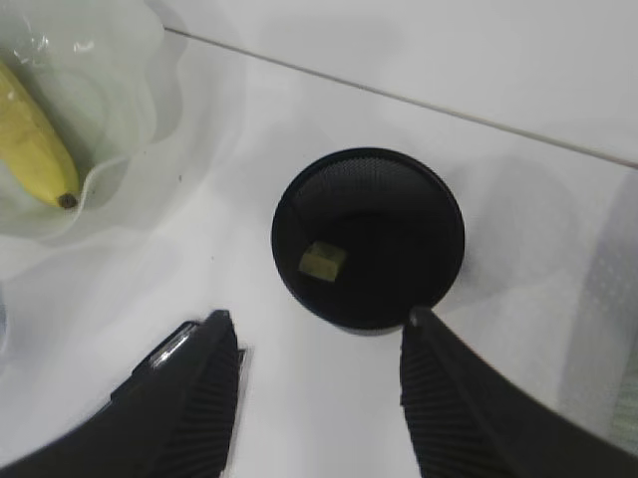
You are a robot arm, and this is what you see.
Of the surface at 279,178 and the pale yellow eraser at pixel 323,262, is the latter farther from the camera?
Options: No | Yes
No

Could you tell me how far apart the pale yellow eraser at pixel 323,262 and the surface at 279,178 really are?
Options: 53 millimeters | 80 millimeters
80 millimeters

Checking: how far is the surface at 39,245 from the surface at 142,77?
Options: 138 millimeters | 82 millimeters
138 millimeters

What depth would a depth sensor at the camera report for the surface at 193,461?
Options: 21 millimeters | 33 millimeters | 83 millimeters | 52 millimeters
83 millimeters

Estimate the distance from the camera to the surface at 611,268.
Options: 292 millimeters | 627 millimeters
292 millimeters

